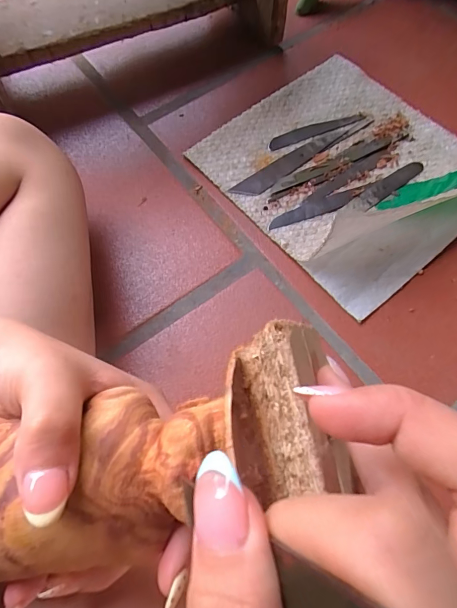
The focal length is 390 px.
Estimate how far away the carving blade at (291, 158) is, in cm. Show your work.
Endpoints: (241, 194), (362, 120)
Actual size ≈ 18.1 cm
Apparent size = √((362 - 241)² + (194 - 120)²) = 142 px
Depth = focal length × actual size / apparent size = 390 × 18.1 / 142 = 49.7 cm
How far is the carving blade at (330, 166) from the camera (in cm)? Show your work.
Endpoints: (269, 199), (407, 133)
Actual size ≈ 19.1 cm
Apparent size = √((407 - 269)² + (199 - 133)²) = 153 px
Depth = focal length × actual size / apparent size = 390 × 19.1 / 153 = 48.7 cm
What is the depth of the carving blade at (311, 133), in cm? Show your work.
Endpoints: (268, 145), (362, 113)
Actual size ≈ 13.1 cm
Apparent size = √((362 - 268)² + (145 - 113)²) = 99 px
Depth = focal length × actual size / apparent size = 390 × 13.1 / 99 = 51.6 cm
